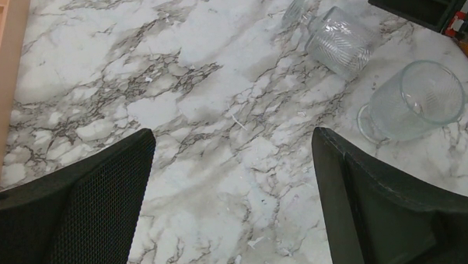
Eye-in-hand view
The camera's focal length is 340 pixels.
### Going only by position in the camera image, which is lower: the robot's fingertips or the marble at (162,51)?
the robot's fingertips

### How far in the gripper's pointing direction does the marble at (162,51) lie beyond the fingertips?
0.234 meters

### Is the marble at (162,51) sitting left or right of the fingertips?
left

